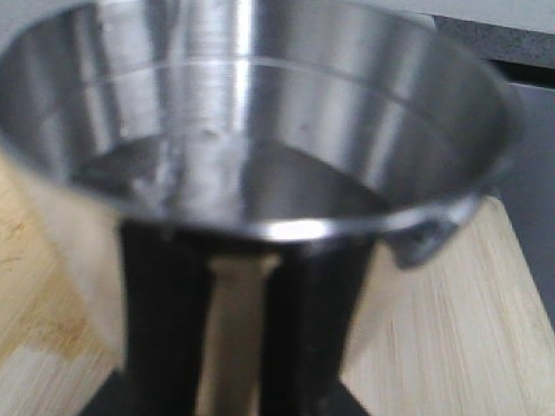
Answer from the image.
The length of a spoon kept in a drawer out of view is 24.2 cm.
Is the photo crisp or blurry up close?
Blurry up close
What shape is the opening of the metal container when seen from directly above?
Round
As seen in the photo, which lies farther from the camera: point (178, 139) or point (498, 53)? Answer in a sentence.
From the camera's viewpoint, the farther of point (178, 139) and point (498, 53) is point (498, 53).
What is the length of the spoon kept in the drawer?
24.2 cm
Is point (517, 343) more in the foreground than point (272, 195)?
No.
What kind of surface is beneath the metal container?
It is above a light wooden surface with visible grain.
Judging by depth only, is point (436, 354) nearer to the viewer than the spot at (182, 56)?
No.
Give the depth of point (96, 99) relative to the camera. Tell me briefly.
Point (96, 99) is at a depth of 10.3 cm.
